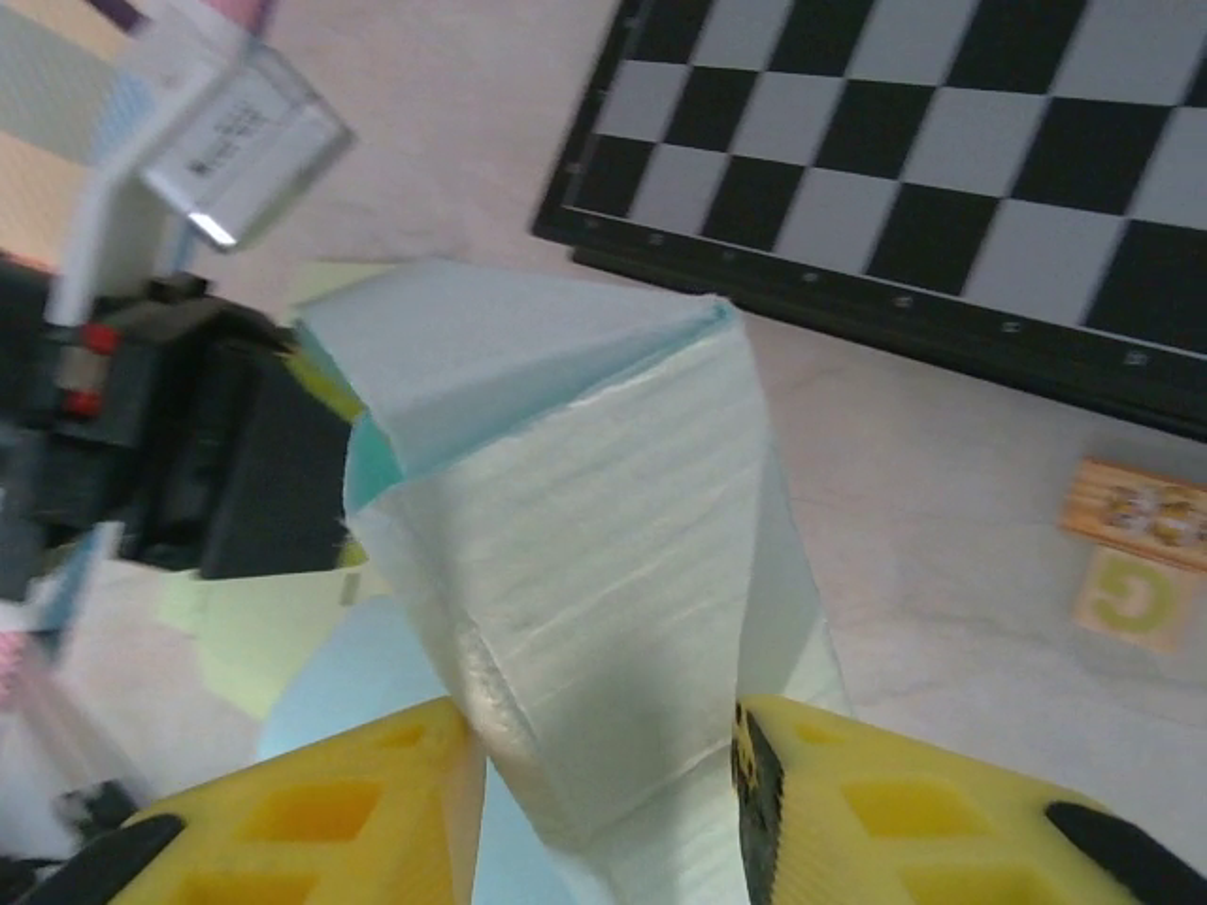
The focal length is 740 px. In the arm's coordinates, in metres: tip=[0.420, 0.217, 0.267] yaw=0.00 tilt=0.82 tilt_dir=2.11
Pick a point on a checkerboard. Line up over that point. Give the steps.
Checkerboard: at (906, 132)
Going straight down, the gripper lands at: (606, 734)
Error right in the picture ≈ 0.027 m
Error up in the picture ≈ 0.205 m
Picture right, in the arm's axes = (cos(yaw), sin(yaw)) = (cos(0.00), sin(0.00)) = (1.000, 0.000)
Picture up, in the arm's axes = (-sin(yaw), cos(yaw)) = (0.000, 1.000)
Move = error right * picture right + error up * picture up = 0.027 * (1.000, 0.000) + 0.205 * (0.000, 1.000) = (0.027, 0.205) m
Target = tip + move = (0.420, 0.217) + (0.027, 0.205) = (0.447, 0.422) m
Length of the move = sqrt(0.027^2 + 0.205^2) = 0.207 m
Lined up to begin with (within 0.02 m)? 0.207 >= 0.02, so no
